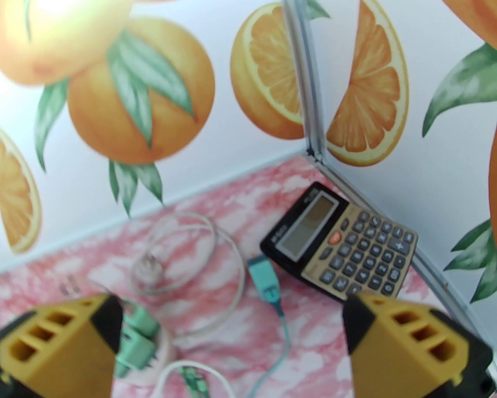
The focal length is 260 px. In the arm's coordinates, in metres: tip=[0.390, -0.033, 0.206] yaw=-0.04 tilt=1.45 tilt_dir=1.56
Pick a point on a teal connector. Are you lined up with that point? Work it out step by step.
Teal connector: at (265, 279)
Going straight down, the gripper lands at: (281, 391)
Error right in the picture: about -0.002 m
Error up in the picture: about 0.126 m
Picture right, in the arm's axes = (cos(yaw), sin(yaw)) = (cos(-0.04), sin(-0.04)) = (0.999, -0.040)
Picture up, in the arm's axes = (-sin(yaw), cos(yaw)) = (0.040, 0.999)
Move = error right * picture right + error up * picture up = -0.002 * (0.999, -0.040) + 0.126 * (0.040, 0.999) = (0.003, 0.126) m
Target = tip + move = (0.390, -0.033) + (0.003, 0.126) = (0.393, 0.093) m
Distance to move = sqrt(0.003^2 + 0.126^2) = 0.126 m
Lined up (within 0.02 m)? 0.126 >= 0.02, so no
